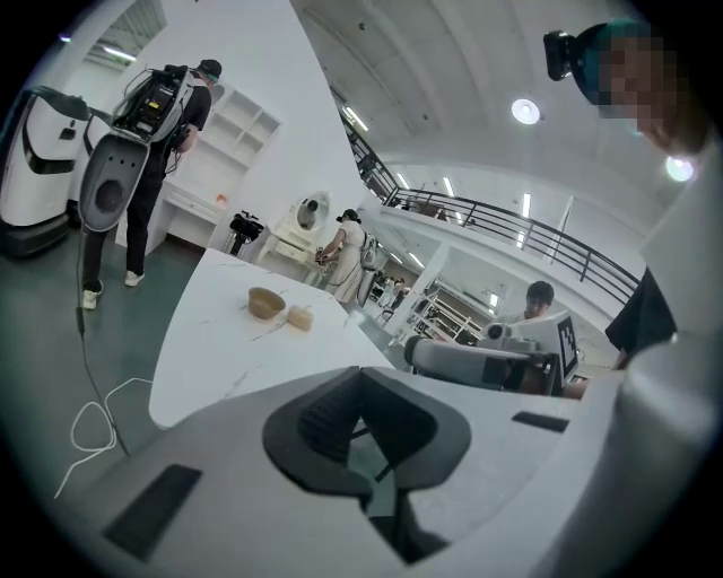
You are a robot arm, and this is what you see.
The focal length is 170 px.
I want to know how far the bowl is from the camera. Report lengths in cm. Tell me briefly.
Answer: 49.4 cm.
How much jaw opening does the bowl require in cm? Tell me briefly.
Answer: Approximately 10.9 cm.
